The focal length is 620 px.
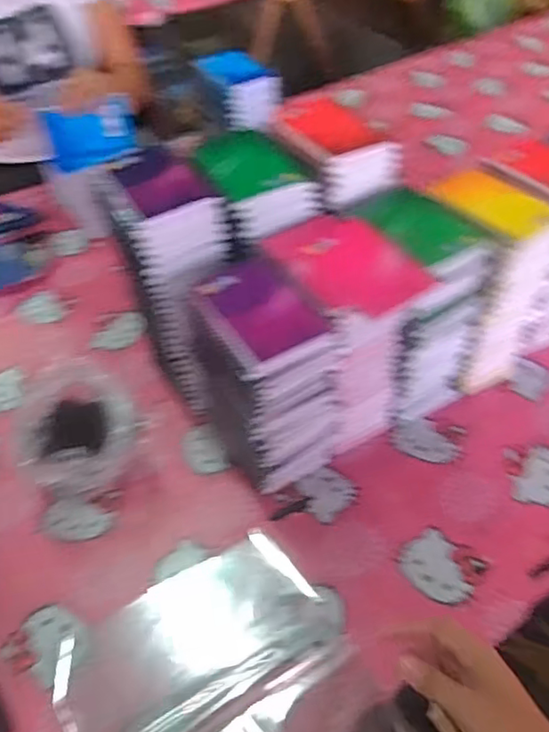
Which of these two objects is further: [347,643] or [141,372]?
[141,372]

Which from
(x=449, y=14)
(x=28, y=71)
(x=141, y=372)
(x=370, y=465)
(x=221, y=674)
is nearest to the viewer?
(x=221, y=674)

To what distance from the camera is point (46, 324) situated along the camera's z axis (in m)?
0.960

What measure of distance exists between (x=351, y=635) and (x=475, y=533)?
0.184 m

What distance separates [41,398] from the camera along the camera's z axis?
2.239 feet

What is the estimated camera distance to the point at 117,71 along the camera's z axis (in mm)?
1262

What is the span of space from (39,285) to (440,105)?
0.935 m

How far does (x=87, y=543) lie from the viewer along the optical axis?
0.689m

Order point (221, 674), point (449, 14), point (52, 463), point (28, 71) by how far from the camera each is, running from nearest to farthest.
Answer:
point (221, 674) < point (52, 463) < point (28, 71) < point (449, 14)

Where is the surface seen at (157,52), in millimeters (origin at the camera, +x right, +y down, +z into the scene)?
(-457, -1217, 2506)

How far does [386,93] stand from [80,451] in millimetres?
1171

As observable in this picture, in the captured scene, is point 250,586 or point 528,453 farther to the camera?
point 528,453

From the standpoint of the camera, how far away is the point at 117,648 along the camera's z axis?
59.9 cm

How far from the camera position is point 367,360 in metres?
0.636

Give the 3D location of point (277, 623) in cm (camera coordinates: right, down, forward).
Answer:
(0.3, 25.8, 60.3)

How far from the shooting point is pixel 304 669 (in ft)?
1.896

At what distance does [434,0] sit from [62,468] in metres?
2.316

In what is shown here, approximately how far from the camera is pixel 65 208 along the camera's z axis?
114.2 centimetres

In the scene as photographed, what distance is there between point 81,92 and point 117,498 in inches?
25.28

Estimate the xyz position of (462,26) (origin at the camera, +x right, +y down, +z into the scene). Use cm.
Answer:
(65.9, -118.7, 223.7)

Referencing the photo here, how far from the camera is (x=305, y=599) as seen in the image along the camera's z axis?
2.022 ft

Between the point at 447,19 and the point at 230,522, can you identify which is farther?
the point at 447,19

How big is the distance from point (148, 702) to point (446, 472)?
41.0cm
